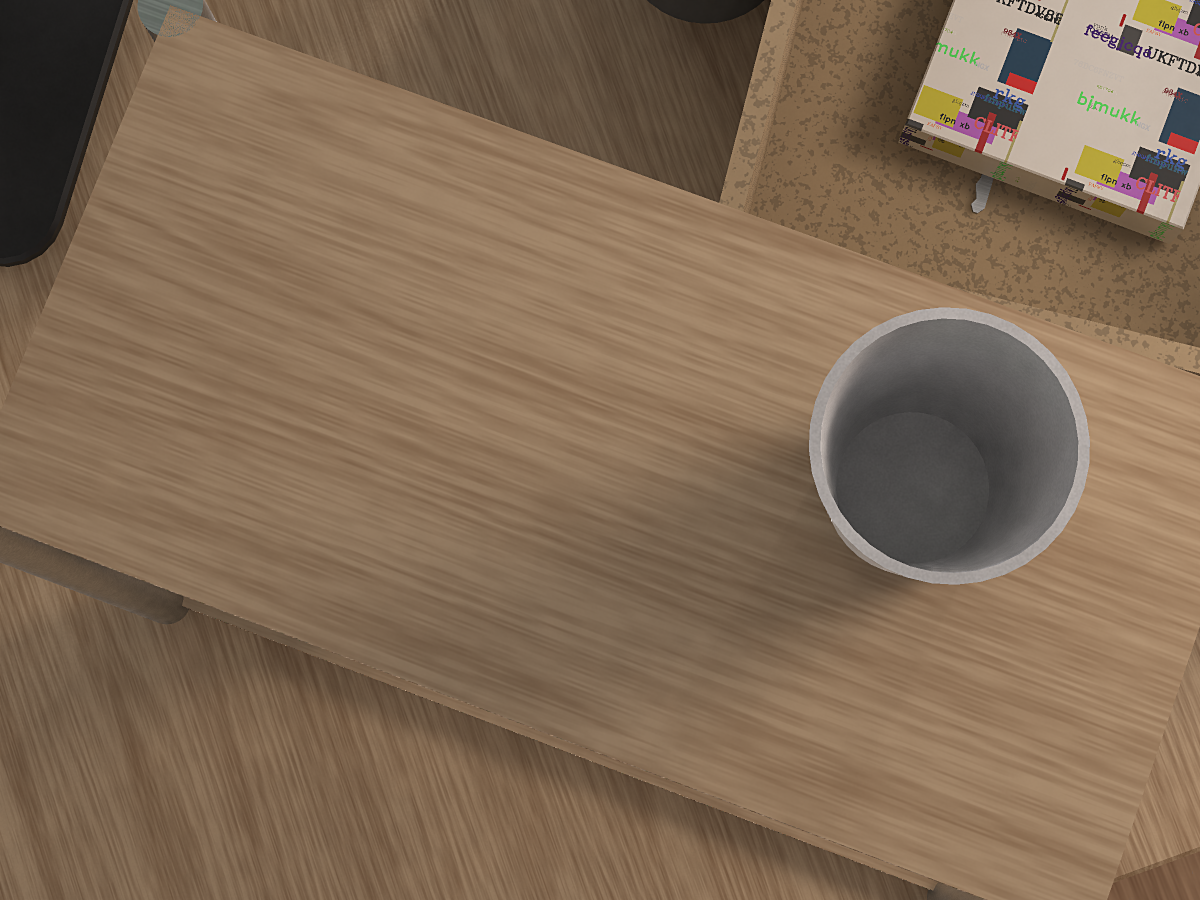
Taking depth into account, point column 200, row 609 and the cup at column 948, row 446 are 16 in apart.
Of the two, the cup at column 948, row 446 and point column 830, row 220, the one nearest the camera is the cup at column 948, row 446.
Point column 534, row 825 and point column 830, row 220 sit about 11 in from each other.
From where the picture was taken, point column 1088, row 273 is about 40 in away.
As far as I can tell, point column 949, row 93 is 39 in from the camera.
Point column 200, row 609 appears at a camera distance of 39 in.
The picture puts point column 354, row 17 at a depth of 41 in.
